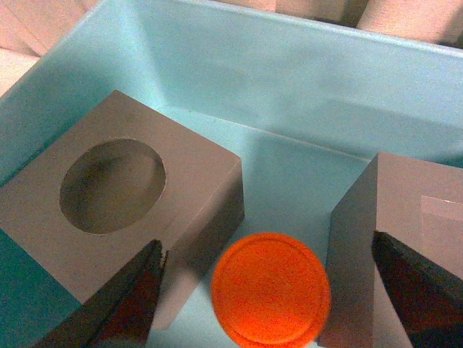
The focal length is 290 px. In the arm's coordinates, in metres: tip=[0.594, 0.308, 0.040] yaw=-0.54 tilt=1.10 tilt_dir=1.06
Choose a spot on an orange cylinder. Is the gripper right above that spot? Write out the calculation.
Orange cylinder: pixel (270, 288)
Going straight down, the gripper lands at: (252, 265)
Gap right in the picture: about 0.008 m
Gap up in the picture: about -0.011 m
Picture right, in the arm's axes = (cos(yaw), sin(yaw)) = (cos(-0.54), sin(-0.54)) = (0.858, -0.514)
Picture up, in the arm's axes = (-sin(yaw), cos(yaw)) = (0.514, 0.858)
Move = gap right * picture right + gap up * picture up = 0.008 * (0.858, -0.514) + (-0.011) * (0.514, 0.858) = (0.001, -0.014) m
Target = tip + move = (0.594, 0.308) + (0.001, -0.014) = (0.595, 0.294) m
Distance to move = sqrt(0.001^2 + (-0.014)^2) = 0.014 m
Lined up (within 0.02 m)? 0.014 < 0.02, so yes
